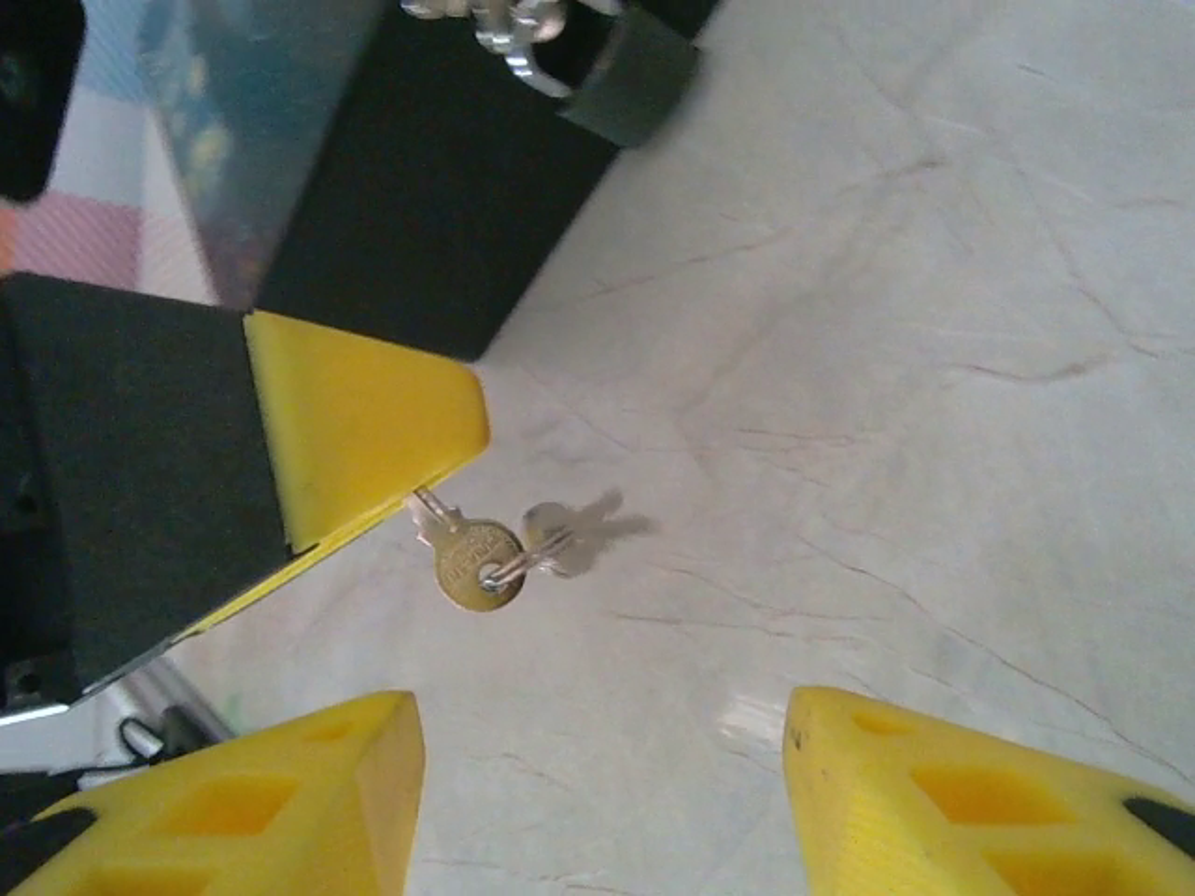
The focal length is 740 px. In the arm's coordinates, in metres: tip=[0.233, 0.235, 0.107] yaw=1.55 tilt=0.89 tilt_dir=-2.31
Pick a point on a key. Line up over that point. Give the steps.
Key: pixel (482, 564)
Spot straight below the gripper: (899, 628)
Offset right in the image ≈ -0.038 m
Offset up in the image ≈ 0.017 m
Image right, in the arm's axes = (cos(yaw), sin(yaw)) = (cos(1.55), sin(1.55)) = (0.021, 1.000)
Image up, in the arm's axes = (-sin(yaw), cos(yaw)) = (-1.000, 0.021)
Move = offset right × image right + offset up × image up = -0.038 × (0.021, 1.000) + 0.017 × (-1.000, 0.021) = (-0.018, -0.038) m
Goal = tip + move = (0.233, 0.235) + (-0.018, -0.038) = (0.215, 0.197) m
Length of the move = √((-0.018)² + (-0.038)²) = 0.042 m
Lined up to begin with (within 0.02 m)? 0.042 ≥ 0.02, so no
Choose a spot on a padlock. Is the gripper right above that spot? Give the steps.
Padlock: pixel (533, 38)
Spot straight below the gripper: (899, 628)
Offset right in the image ≈ -0.058 m
Offset up in the image ≈ 0.139 m
Image right, in the arm's axes = (cos(yaw), sin(yaw)) = (cos(1.55), sin(1.55)) = (0.021, 1.000)
Image up, in the arm's axes = (-sin(yaw), cos(yaw)) = (-1.000, 0.021)
Move = offset right × image right + offset up × image up = -0.058 × (0.021, 1.000) + 0.139 × (-1.000, 0.021) = (-0.140, -0.055) m
Goal = tip + move = (0.233, 0.235) + (-0.140, -0.055) = (0.093, 0.180) m
Length of the move = √((-0.140)² + (-0.055)²) = 0.150 m
Lined up (within 0.02 m)? 0.150 ≥ 0.02, so no
